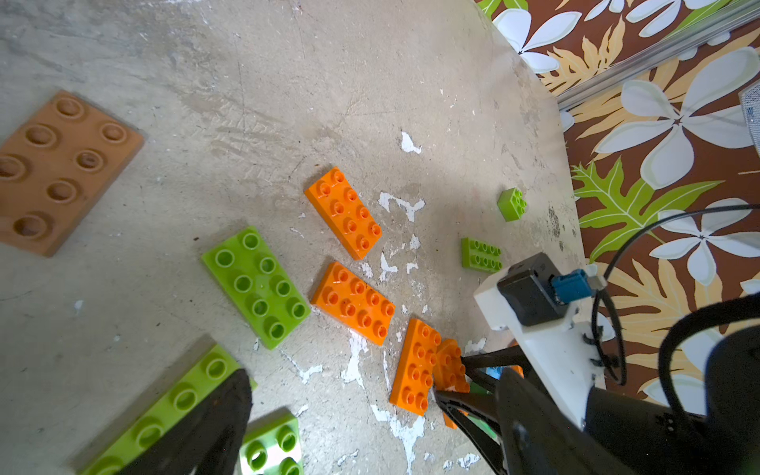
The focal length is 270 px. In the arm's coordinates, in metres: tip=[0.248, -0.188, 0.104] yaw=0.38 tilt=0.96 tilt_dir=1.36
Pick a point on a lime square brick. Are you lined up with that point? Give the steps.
Lime square brick: pixel (271, 448)
Going straight down, the gripper lands at: (282, 355)
Error right in the image: about -0.004 m
Error up in the image: about -0.043 m
Image right, in the arm's axes = (cos(yaw), sin(yaw)) = (cos(0.38), sin(0.38)) = (0.929, 0.371)
Image up, in the arm's axes = (-sin(yaw), cos(yaw)) = (-0.371, 0.929)
Move = error right * image right + error up * image up = -0.004 * (0.929, 0.371) + (-0.043) * (-0.371, 0.929) = (0.012, -0.041) m
Target = tip + move = (0.248, -0.188) + (0.012, -0.041) = (0.260, -0.229) m
Distance to move = sqrt(0.012^2 + (-0.041)^2) = 0.043 m
Lined up (within 0.02 m)? 0.043 >= 0.02, so no
